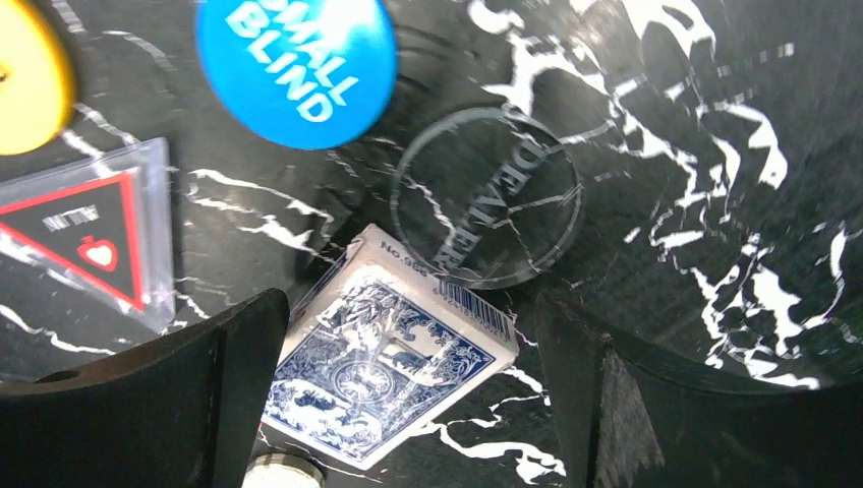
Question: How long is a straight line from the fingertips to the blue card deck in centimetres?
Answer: 2.4 cm

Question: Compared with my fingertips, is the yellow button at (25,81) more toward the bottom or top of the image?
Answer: top

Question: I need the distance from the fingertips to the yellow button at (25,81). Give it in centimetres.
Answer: 12.3 cm

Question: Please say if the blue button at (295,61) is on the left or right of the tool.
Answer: left

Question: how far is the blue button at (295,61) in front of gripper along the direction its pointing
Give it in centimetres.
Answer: 2.8 cm

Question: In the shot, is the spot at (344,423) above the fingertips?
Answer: no

